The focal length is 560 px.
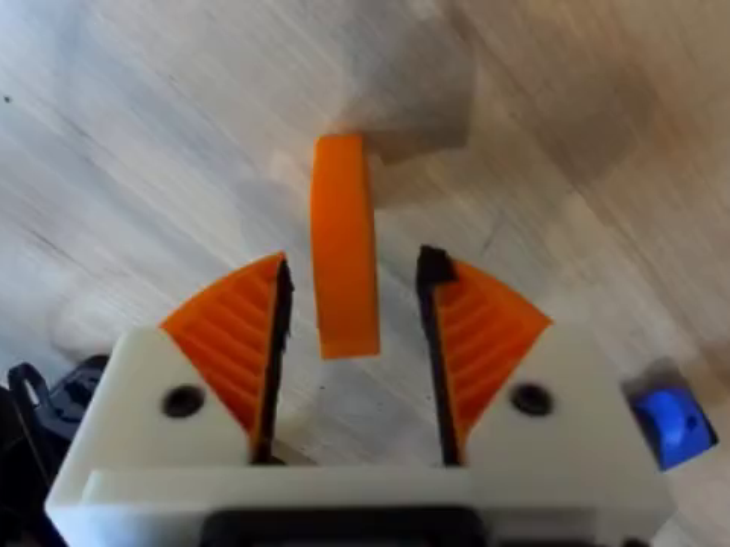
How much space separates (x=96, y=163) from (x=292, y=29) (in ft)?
0.343

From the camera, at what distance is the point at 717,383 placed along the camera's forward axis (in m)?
0.319

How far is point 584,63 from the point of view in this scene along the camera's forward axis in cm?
22.0

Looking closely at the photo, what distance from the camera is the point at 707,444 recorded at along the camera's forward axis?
11.77 inches

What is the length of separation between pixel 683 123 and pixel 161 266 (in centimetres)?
24.1

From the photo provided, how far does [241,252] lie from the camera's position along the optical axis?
266 millimetres

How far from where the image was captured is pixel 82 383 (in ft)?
0.963

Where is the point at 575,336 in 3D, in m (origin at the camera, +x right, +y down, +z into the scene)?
(0.058, 0.017, 0.156)

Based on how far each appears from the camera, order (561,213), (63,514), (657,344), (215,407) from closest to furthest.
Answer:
(63,514)
(215,407)
(561,213)
(657,344)

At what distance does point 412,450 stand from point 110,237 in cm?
21.6

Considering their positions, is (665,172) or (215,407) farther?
(665,172)

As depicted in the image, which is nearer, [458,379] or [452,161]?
[458,379]

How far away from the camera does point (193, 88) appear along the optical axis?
222mm

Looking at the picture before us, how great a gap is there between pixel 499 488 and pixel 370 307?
86mm

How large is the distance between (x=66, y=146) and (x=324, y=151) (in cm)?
11.5

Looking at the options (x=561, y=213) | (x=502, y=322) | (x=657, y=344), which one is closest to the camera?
(x=502, y=322)

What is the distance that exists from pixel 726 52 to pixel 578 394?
0.546 feet

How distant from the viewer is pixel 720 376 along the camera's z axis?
315 millimetres

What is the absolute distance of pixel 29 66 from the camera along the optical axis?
0.216 meters

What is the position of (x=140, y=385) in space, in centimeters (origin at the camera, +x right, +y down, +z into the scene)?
(-5.8, 2.9, 14.2)

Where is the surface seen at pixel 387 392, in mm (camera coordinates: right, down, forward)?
(12, 68, 321)

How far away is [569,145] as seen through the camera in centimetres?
23.9

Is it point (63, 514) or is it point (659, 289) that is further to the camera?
point (659, 289)
